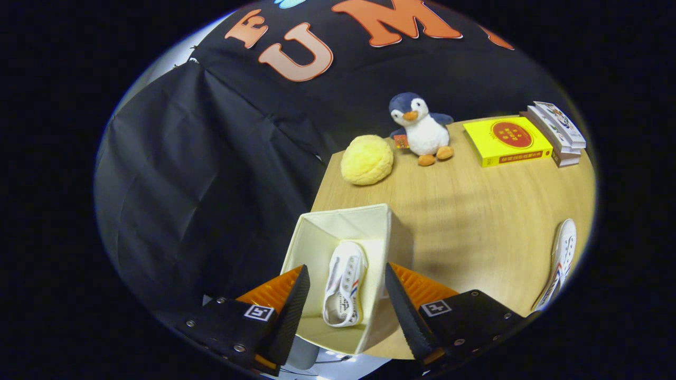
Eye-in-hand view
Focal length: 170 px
the tabletop at pixel column 475, row 221 range from camera:
283 millimetres.
the storage box at pixel column 338, row 232 range from camera:
354 millimetres.
the point at column 335, row 150 range from camera:
987 millimetres.
the point at column 329, row 67 range from camera:
485 millimetres.
the point at column 481, row 174 range from camera:
325 millimetres.
the point at column 350, row 231 range from camera:
338 millimetres.
3D dist the point at column 481, row 174 to the tabletop at pixel column 475, row 221:
144 millimetres.
